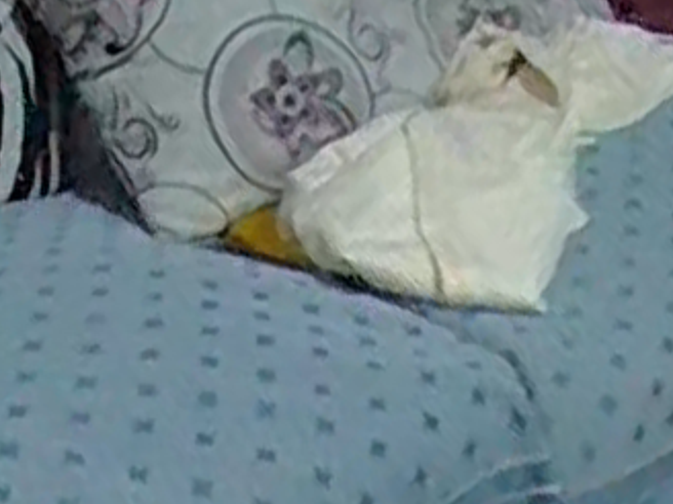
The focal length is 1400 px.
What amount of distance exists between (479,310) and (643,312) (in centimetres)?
15.2

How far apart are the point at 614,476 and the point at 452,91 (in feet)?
1.718

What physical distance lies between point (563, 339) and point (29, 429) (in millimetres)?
487

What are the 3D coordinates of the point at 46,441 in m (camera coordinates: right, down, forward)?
(-0.206, 0.134, 1.001)

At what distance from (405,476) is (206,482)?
172 mm

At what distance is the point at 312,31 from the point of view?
148.5cm

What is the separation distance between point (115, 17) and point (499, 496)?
619mm

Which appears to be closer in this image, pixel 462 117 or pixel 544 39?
pixel 462 117

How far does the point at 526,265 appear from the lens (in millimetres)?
1313

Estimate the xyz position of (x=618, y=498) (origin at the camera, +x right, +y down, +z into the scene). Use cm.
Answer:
(24.4, 21.3, 123.0)

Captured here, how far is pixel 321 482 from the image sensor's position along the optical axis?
1.054m

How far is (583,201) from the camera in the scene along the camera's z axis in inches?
54.05

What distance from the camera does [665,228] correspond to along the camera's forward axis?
138.3 cm

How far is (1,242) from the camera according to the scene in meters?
1.312

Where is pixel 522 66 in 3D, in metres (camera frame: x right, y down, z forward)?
(0.210, -0.210, 1.573)

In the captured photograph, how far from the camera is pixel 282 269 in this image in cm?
133.8

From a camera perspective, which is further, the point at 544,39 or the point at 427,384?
the point at 544,39

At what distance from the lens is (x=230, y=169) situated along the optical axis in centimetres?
143.2

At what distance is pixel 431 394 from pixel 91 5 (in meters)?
0.572

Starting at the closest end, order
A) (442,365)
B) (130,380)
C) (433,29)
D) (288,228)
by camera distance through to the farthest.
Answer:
(130,380) → (442,365) → (288,228) → (433,29)

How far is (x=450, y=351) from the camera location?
3.993ft

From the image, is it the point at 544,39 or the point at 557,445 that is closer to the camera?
the point at 557,445

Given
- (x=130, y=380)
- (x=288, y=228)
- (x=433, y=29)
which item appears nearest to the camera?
(x=130, y=380)
